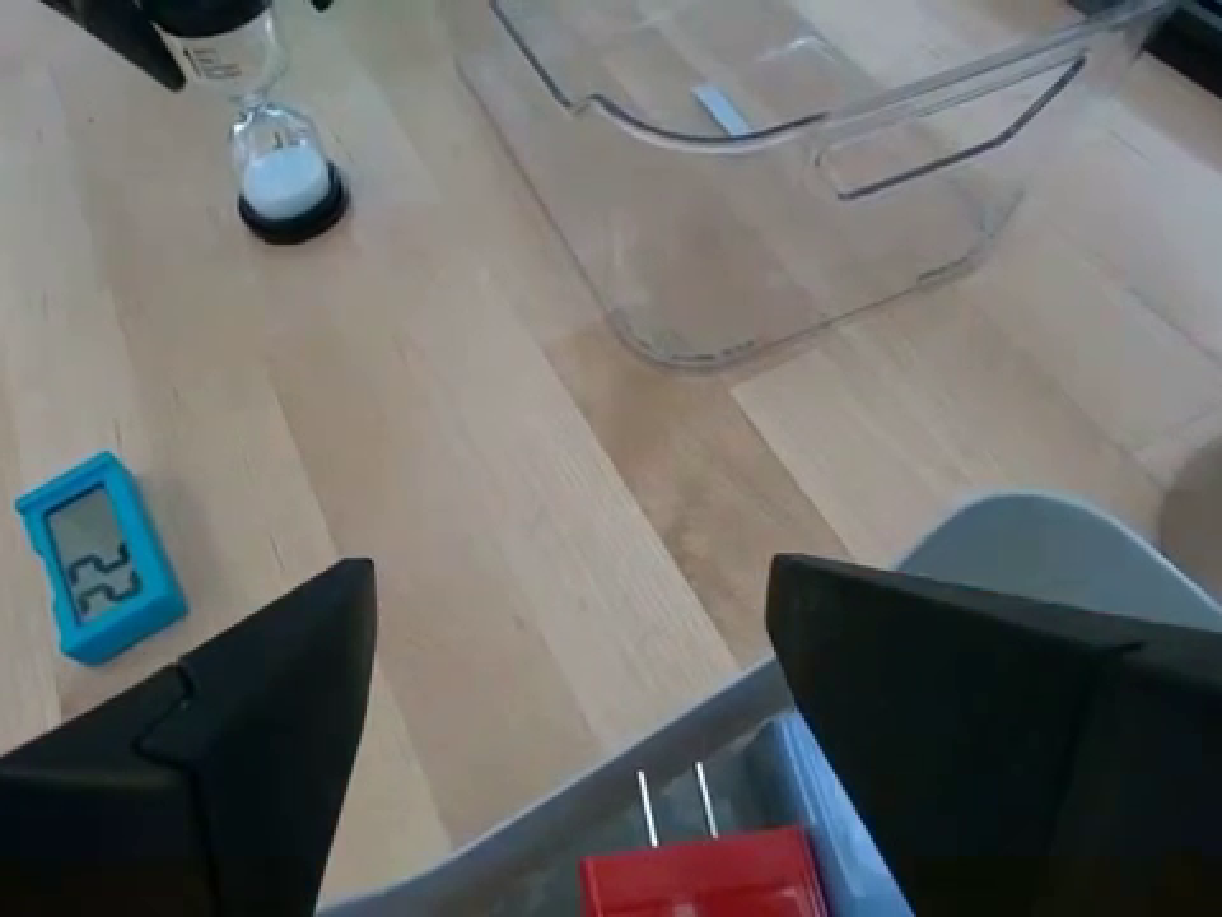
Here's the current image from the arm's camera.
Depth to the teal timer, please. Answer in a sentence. The camera is 256 mm from the teal timer.
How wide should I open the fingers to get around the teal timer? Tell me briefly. About 36 mm, judging by the image.
